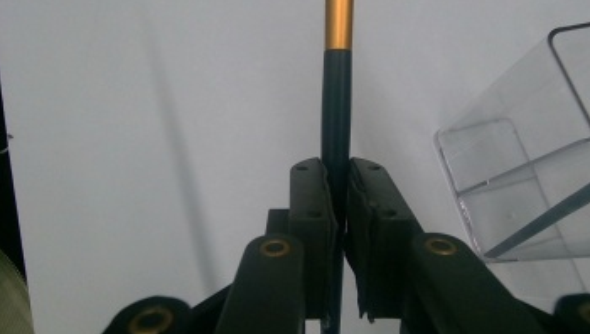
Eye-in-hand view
<question>In terms of distance from the camera, by what margin does point [134, 157] exceed point [558, 252]? Report lengths in centimetres. Answer in a sentence.</question>
<answer>Point [134, 157] sits deeper in the scene than point [558, 252], by 6.1 cm.</answer>
<question>What's the distance from my viewpoint to point [64, 9]? Report lengths in centimetres. Answer in a sentence.</question>
<answer>The distance between the camera and point [64, 9] comes out to 23.8 cm.</answer>
<question>Distance of point [514, 73] from the lens? Report lengths in centimetres. Tell me briefly.</question>
<answer>From the lens, point [514, 73] is about 15.6 cm away.</answer>
<question>Find the distance between point [427, 253] and the camera. Report lengths in centimetres. Tell me briefly.</question>
<answer>Along the camera's viewing axis, point [427, 253] is 6.5 cm out.</answer>
<question>Measure the straight-line distance from point [514, 73] to point [427, 253]. Report lengths in centimetres. Tell me briefly.</question>
<answer>As the crow flies, point [514, 73] to point [427, 253] is 12.9 cm.</answer>
<question>Check the photo: how much farther is point [100, 24] than point [481, 272]? Report lengths in centimetres. Answer in a sentence.</question>
<answer>Point [100, 24] is more remote from the camera than point [481, 272] by 17.7 cm.</answer>
<question>What's the length of the vector from point [481, 272] to point [558, 252]? Report lengths in centimetres. Answer in a sentence.</question>
<answer>A straight line from point [481, 272] to point [558, 252] would be 12.5 cm long.</answer>
